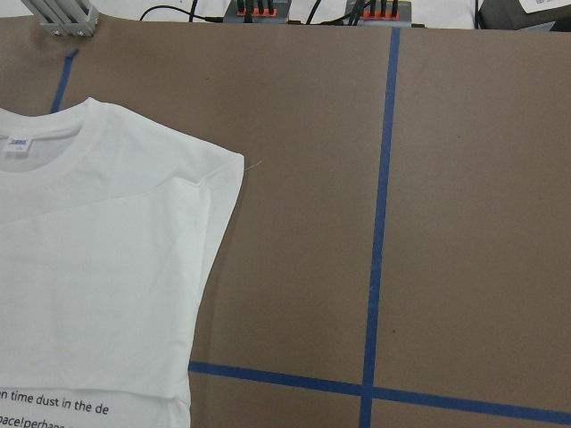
- How far away does the spot at pixel [136, 110] sit from the point where this was shot?
- 49.3 cm.
- What's the camera depth reading for the spot at pixel [247, 255]?
- 43.0 cm.
- Determine the distance from the spot at pixel [377, 121] to the spot at pixel [507, 407].
- 30.4 cm.
- Can you tell how far the spot at pixel [100, 203] is from the camera?
- 46.3 cm.
- The spot at pixel [377, 121] and the spot at pixel [494, 408]: which of them is farther from the lens?
- The spot at pixel [377, 121].
- What is the depth value of the spot at pixel [321, 390]?
- 38.6 cm.
- Find the distance between the spot at pixel [507, 407] and the camera.
- 36.5 cm.
- If I drew a straight line from the spot at pixel [247, 255] to the spot at pixel [100, 203], how long would it be?
- 18.0 cm.
